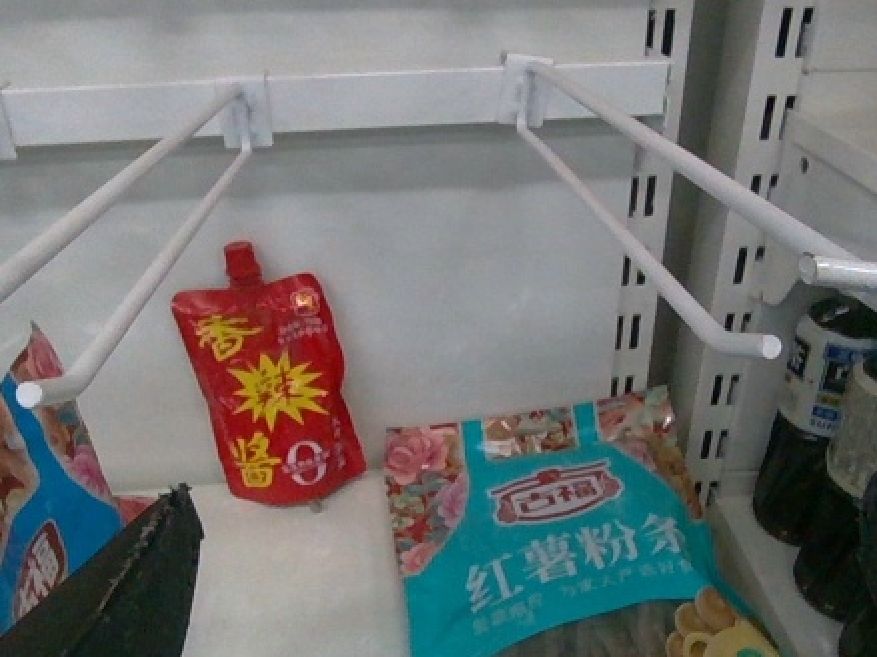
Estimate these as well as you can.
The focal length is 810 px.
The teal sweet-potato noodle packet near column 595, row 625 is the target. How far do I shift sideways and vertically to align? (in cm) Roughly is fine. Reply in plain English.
Shift 6 cm to the right and 25 cm down.
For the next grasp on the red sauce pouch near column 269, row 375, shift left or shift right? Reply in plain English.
The answer is left.
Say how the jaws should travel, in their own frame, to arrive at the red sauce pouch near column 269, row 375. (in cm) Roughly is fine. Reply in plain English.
The hand-frame displacement from the fingertips to the red sauce pouch near column 269, row 375 is 12 cm to the left, 20 cm down and 35 cm forward.
